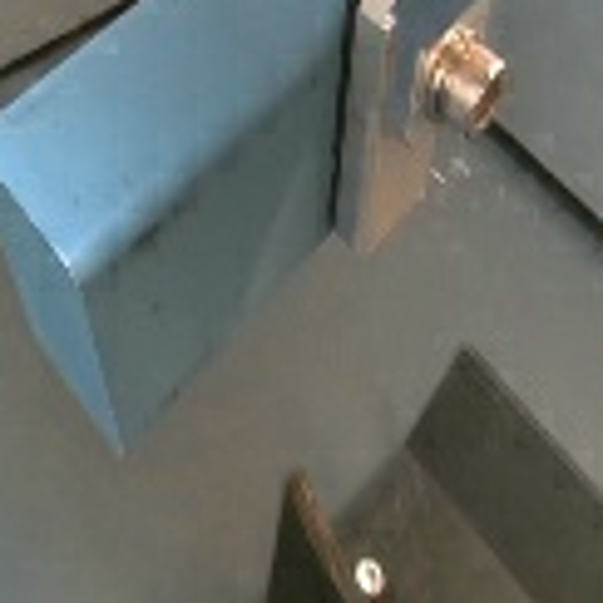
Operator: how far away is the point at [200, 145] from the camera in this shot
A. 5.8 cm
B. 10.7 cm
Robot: B
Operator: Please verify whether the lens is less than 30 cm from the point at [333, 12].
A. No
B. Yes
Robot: B
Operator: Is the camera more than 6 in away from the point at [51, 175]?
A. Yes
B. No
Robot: B
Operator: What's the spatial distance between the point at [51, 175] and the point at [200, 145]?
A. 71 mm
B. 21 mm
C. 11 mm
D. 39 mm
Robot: B
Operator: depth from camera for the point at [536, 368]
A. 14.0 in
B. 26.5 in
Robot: A
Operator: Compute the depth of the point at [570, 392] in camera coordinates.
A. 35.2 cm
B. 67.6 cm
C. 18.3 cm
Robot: A
